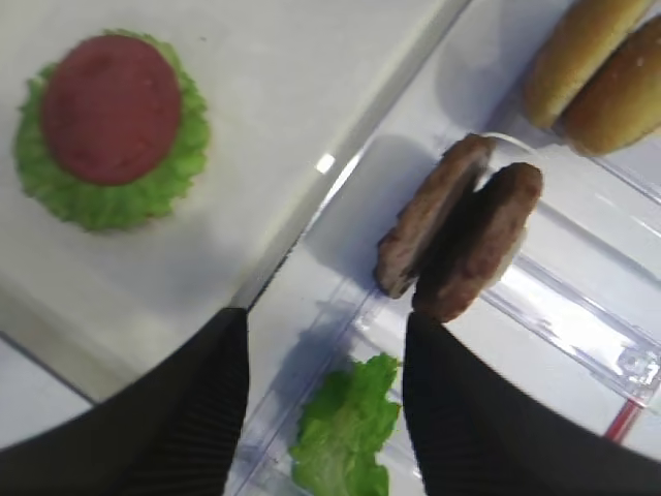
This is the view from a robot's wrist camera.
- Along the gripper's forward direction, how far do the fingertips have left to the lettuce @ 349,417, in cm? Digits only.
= 9.4
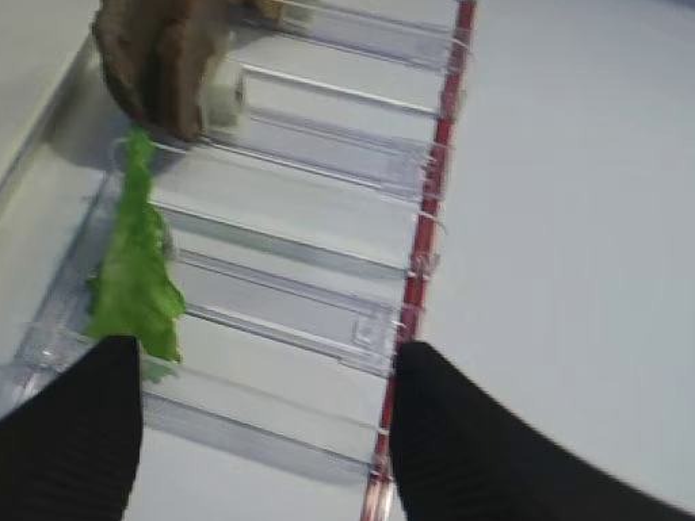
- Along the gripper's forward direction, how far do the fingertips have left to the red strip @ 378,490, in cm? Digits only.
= 13.4
